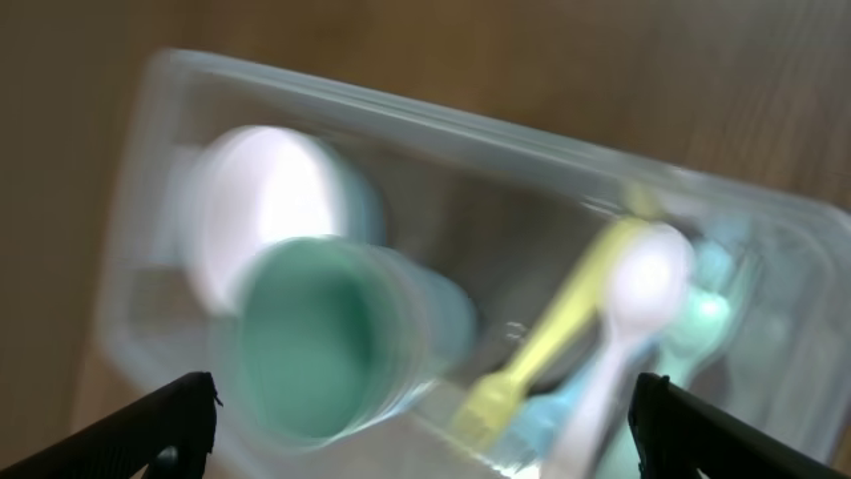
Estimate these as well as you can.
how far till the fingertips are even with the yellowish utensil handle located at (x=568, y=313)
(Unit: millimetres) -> 115
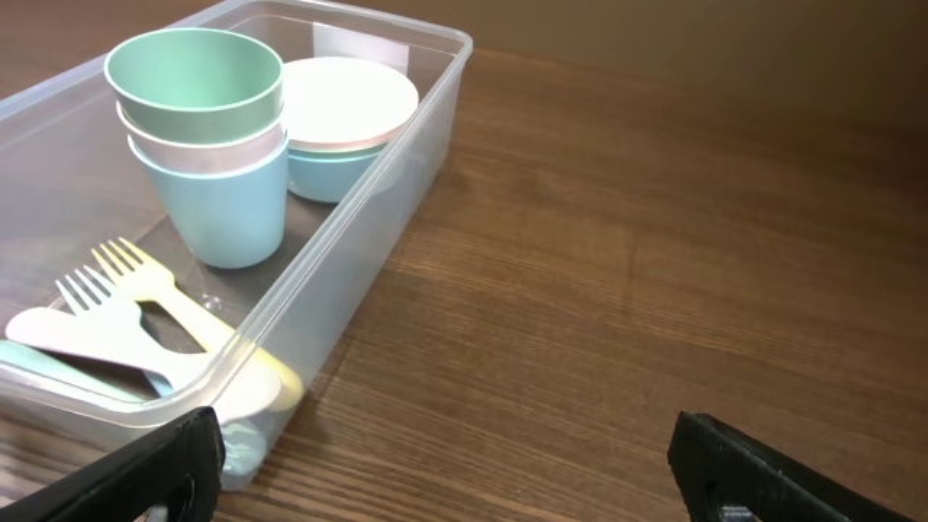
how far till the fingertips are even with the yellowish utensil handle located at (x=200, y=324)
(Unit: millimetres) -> 153
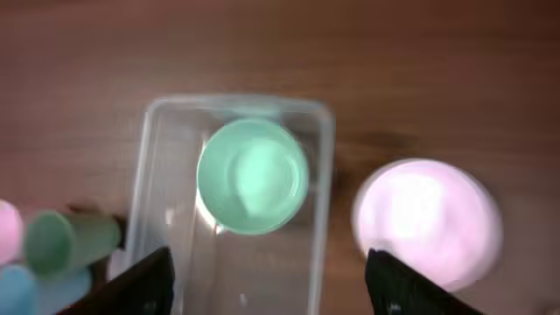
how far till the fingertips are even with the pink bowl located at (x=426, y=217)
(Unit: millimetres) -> 179
